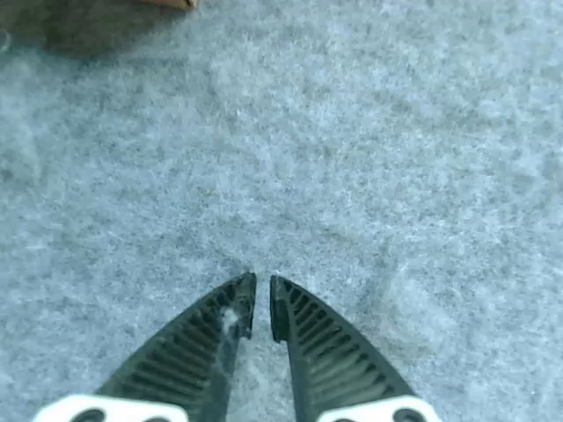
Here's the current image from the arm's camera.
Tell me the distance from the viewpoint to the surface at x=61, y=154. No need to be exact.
Maybe 5 in.
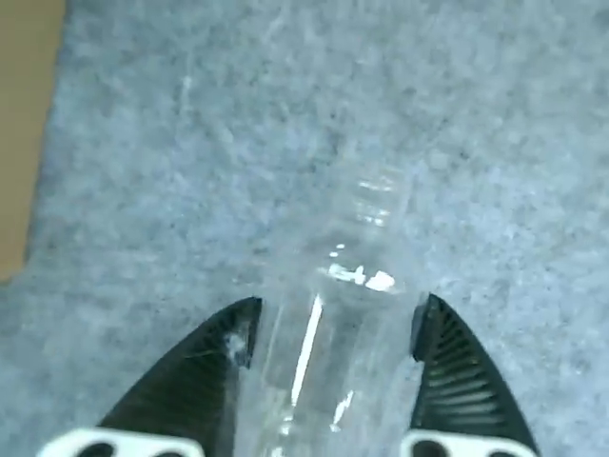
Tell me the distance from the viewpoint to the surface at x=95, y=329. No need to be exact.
Maybe 5 in.
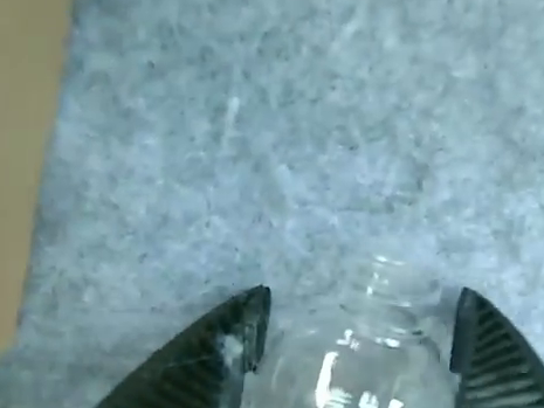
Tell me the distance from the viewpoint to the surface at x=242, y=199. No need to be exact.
Maybe 5 in.
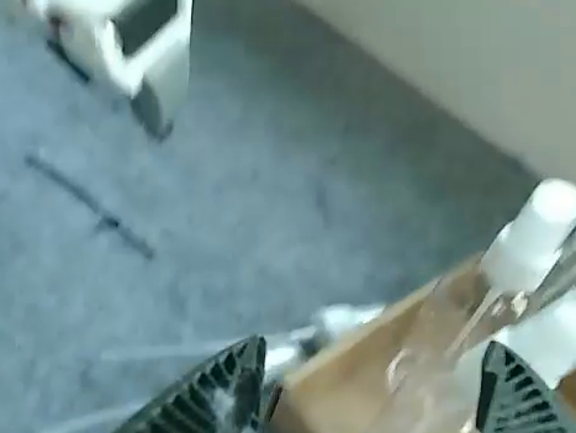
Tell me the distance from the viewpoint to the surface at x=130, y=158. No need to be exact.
Maybe 14 in.
